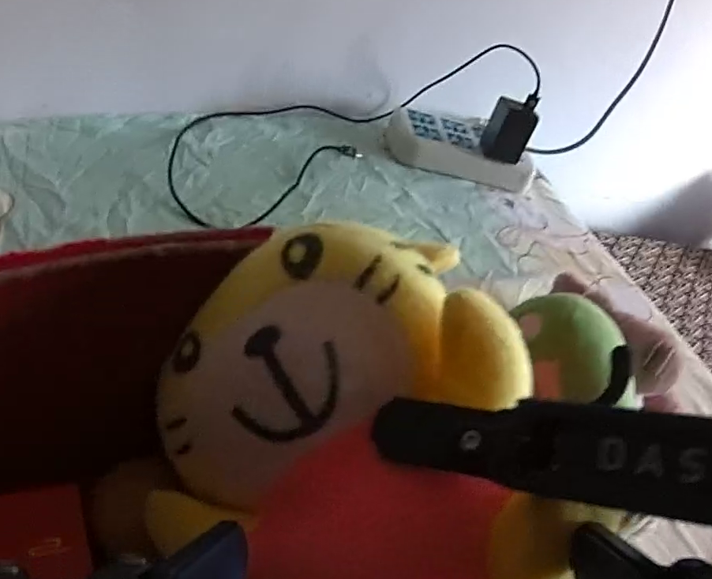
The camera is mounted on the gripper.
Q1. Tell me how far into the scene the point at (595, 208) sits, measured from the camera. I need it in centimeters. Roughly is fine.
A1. About 100 cm from the camera.

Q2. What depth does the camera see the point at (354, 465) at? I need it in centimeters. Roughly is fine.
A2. It's about 16 cm away.

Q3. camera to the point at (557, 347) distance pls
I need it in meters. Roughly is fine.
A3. Roughly 0.27 m from the viewpoint.

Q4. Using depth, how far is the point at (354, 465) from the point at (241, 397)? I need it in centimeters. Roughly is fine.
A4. I get 4 cm.

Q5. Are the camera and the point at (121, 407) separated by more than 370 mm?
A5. No.

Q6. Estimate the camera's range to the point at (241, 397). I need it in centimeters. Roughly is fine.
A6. Depth: 18 cm.

